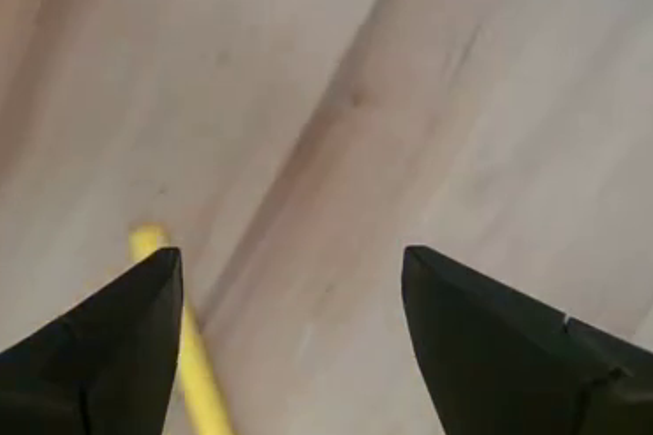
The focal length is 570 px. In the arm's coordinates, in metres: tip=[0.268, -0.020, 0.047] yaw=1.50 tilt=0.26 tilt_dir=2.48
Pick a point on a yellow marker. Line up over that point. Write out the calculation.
Yellow marker: at (196, 360)
Going straight down, the gripper lands at: (252, 218)
Offset right in the image: about -0.017 m
Offset up in the image: about -0.042 m
Image right, in the arm's axes = (cos(yaw), sin(yaw)) = (cos(1.50), sin(1.50)) = (0.071, 0.997)
Image up, in the arm's axes = (-sin(yaw), cos(yaw)) = (-0.997, 0.071)
Move = offset right * image right + offset up * image up = -0.017 * (0.071, 0.997) + (-0.042) * (-0.997, 0.071) = (0.041, -0.020) m
New position = tip + move = (0.268, -0.020) + (0.041, -0.020) = (0.309, -0.040) m
Length of the move = sqrt(0.041^2 + (-0.020)^2) = 0.046 m
Lined up already (within 0.02 m)? 0.046 >= 0.02, so no
